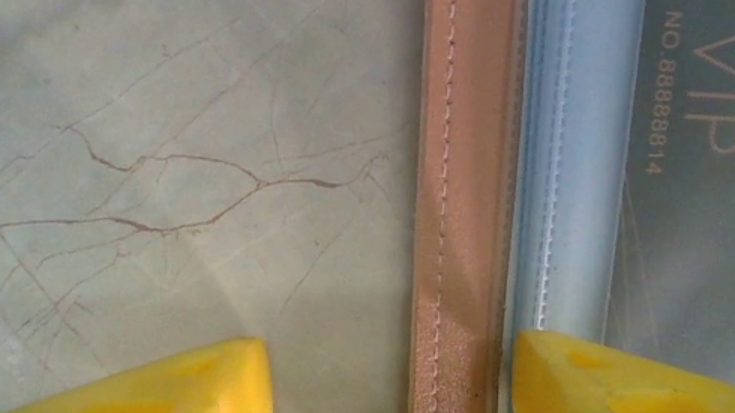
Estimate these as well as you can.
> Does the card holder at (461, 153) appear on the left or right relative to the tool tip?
right
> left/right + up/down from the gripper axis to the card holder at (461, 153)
0.4 in to the right, 1.2 in up
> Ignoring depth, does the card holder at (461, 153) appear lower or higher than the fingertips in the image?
higher
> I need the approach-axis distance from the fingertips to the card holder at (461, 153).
0.5 in
